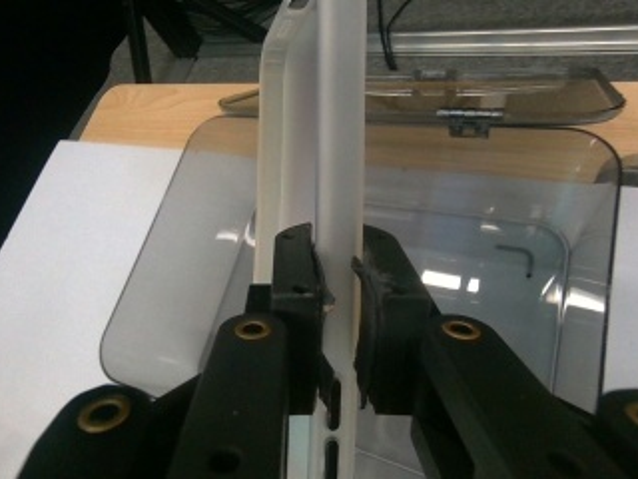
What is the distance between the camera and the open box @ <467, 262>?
about 0.289 metres

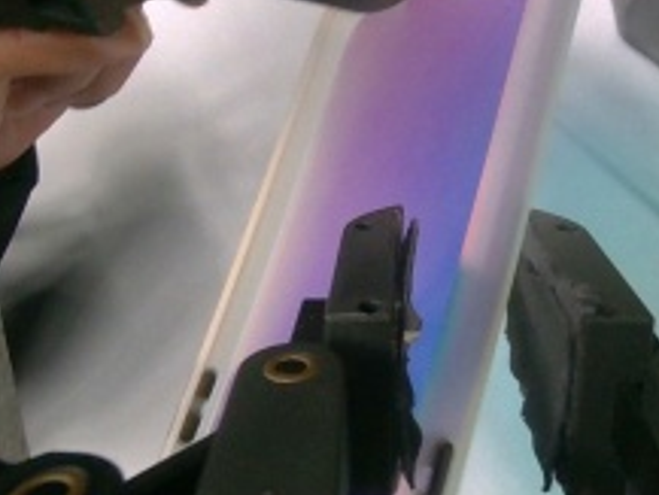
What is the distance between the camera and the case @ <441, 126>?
about 0.132 metres

